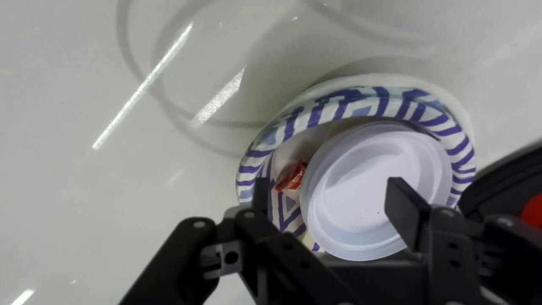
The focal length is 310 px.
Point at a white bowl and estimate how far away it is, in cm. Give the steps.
Position in the image: (360, 187)
Opposite edges: (302, 211), (451, 171)
Apparent span = √((451 − 302)² + (211 − 171)²) = 154 px
Physical span ≈ 9.6 cm
Depth = focal length × physical span ÷ apparent span = 310 × 9.6 ÷ 154 = 19.3 cm
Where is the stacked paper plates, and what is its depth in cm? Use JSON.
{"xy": [351, 103], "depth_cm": 15.4}
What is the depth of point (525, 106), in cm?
24.5
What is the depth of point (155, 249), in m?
0.341
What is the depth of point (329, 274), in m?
0.080
